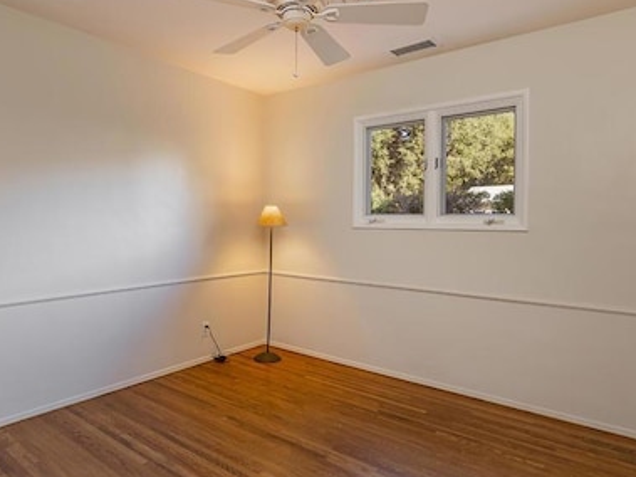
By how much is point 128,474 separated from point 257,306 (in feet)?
8.06

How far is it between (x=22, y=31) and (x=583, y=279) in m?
3.99

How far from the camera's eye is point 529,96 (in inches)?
129

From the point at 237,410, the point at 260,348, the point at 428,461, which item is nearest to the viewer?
the point at 428,461

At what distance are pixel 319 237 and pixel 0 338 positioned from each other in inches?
106

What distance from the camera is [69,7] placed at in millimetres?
2673

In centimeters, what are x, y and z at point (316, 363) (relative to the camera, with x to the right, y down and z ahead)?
(-4, 116, 422)

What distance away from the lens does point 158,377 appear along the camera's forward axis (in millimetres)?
3671

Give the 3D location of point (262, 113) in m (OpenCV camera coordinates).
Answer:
(-0.60, -1.31, 4.65)

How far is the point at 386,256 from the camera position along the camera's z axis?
3.97 meters

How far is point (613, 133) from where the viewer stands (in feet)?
9.85

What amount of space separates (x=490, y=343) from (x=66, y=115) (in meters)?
3.47

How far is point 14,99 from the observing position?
2.70m

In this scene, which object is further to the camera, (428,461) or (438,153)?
(438,153)

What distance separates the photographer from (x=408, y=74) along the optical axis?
3786 millimetres

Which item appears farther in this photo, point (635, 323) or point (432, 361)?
point (432, 361)

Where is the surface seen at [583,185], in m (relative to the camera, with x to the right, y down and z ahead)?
(1.70, -0.35, 3.11)

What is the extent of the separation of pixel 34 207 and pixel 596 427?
3930mm

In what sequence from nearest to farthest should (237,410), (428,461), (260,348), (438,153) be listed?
(428,461), (237,410), (438,153), (260,348)

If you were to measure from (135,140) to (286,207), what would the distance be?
165cm

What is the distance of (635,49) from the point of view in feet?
9.58

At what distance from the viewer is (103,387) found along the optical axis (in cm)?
329
